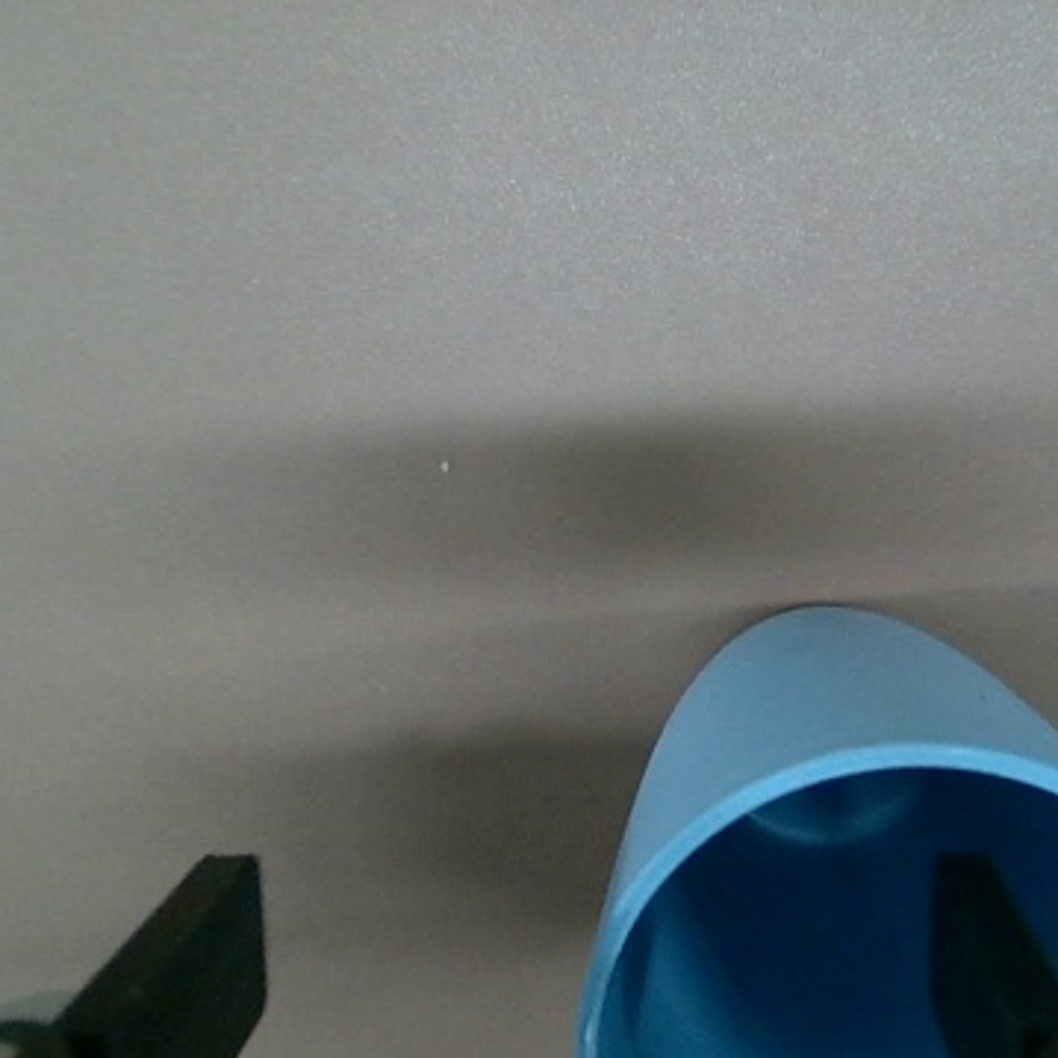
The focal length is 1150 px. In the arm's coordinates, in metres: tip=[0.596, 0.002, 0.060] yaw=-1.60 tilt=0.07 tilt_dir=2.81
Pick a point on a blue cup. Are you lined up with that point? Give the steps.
Blue cup: at (817, 761)
Where the gripper would land: (600, 880)
Error right in the image ≈ 0.028 m
Error up in the image ≈ 0.028 m
Image right, in the arm's axes = (cos(yaw), sin(yaw)) = (cos(-1.60), sin(-1.60)) = (-0.029, -1.000)
Image up, in the arm's axes = (-sin(yaw), cos(yaw)) = (1.000, -0.029)
Move = error right · image right + error up · image up = 0.028 · (-0.029, -1.000) + 0.028 · (1.000, -0.029) = (0.027, -0.029) m
Target = tip + move = (0.596, 0.002) + (0.027, -0.029) = (0.623, -0.027) m
Length of the move = √(0.027² + (-0.029)²) = 0.040 m
Lined up (within 0.02 m)? 0.040 ≥ 0.02, so no
